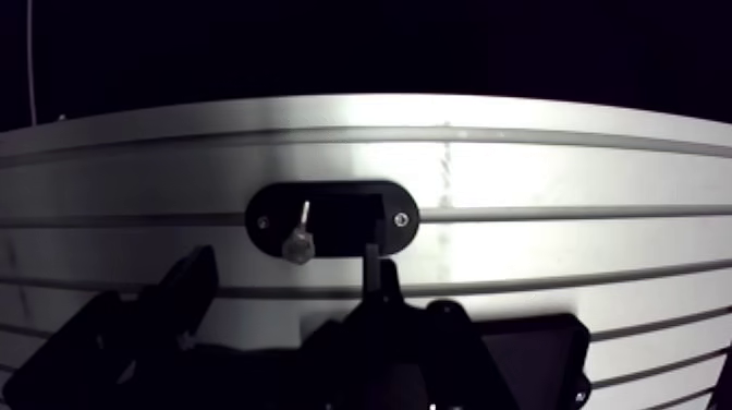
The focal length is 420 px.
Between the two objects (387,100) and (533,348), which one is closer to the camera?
(387,100)

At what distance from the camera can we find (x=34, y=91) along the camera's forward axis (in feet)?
0.763

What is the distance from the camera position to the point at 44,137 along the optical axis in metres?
0.240

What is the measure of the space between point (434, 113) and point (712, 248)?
0.277 metres

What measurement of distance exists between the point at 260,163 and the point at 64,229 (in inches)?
6.58

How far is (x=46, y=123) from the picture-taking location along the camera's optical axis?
0.238 m

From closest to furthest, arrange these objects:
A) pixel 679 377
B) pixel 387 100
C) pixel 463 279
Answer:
pixel 387 100, pixel 463 279, pixel 679 377

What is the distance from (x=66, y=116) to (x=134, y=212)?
0.091 metres

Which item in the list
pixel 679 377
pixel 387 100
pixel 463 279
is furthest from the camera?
pixel 679 377

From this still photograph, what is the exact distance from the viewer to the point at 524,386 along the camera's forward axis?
0.941 feet

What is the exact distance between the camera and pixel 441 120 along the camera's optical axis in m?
0.244

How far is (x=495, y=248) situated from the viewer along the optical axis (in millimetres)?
262

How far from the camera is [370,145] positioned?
0.247 m

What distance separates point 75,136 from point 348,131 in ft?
0.637

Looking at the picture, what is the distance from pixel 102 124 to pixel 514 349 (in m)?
0.331

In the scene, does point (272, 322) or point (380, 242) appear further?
point (272, 322)

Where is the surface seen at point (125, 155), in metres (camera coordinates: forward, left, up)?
(0.246, 0.158, 0.041)

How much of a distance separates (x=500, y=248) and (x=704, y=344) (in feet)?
0.867

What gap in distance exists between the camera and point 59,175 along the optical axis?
0.809 feet

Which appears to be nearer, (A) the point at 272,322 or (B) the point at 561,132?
(B) the point at 561,132

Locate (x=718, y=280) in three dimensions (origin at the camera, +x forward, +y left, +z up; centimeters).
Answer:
(27.5, -32.6, -5.9)

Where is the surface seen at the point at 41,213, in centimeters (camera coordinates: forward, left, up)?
(25.2, 24.6, 0.2)

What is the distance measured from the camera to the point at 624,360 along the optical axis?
0.288 meters
